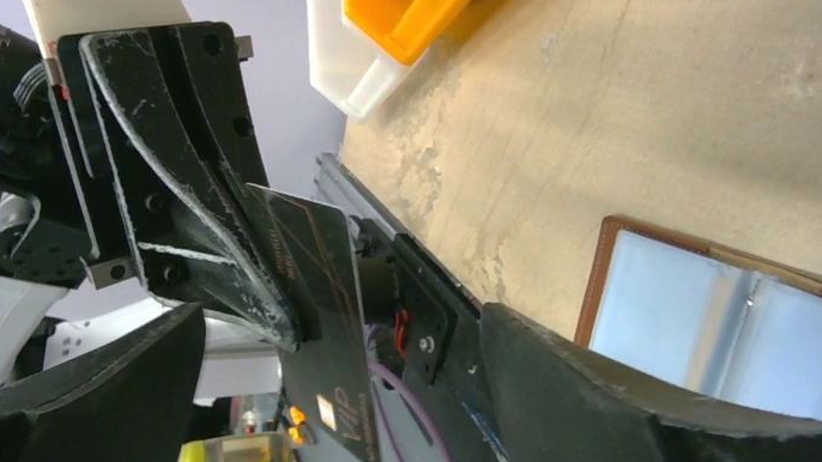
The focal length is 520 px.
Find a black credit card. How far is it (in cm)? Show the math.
Position in the image: (298, 225)
Endpoints: (292, 197), (348, 451)
Size in the image = √((348 − 292)² + (451 − 197)²) = 260 px
Real size ≈ 8.4 cm
Distance from the camera = focal length × real size ÷ size in the image = 520 × 8.4 ÷ 260 = 16.8 cm
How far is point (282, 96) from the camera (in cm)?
68.2
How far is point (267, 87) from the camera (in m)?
0.67
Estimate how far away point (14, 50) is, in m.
0.23
